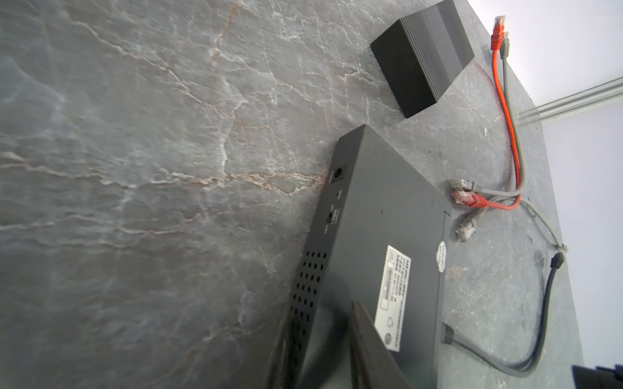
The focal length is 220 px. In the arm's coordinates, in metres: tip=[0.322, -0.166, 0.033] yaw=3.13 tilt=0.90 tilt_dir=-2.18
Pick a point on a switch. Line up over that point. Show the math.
Switch: pixel (387, 229)
Where the gripper would land: (313, 318)
Error right in the picture ≈ 0.041 m
Error up in the picture ≈ 0.036 m
Picture right, in the arm's axes = (cos(yaw), sin(yaw)) = (cos(3.13), sin(3.13)) = (-1.000, 0.012)
Picture up, in the arm's axes = (-sin(yaw), cos(yaw)) = (-0.012, -1.000)
Move = error right × picture right + error up × picture up = 0.041 × (-1.000, 0.012) + 0.036 × (-0.012, -1.000) = (-0.041, -0.036) m
Target = tip + move = (0.322, -0.166) + (-0.041, -0.036) = (0.281, -0.202) m
Length of the move = √((-0.041)² + (-0.036)²) = 0.055 m
Lined up before the move (within 0.02 m)? 0.055 ≥ 0.02, so no
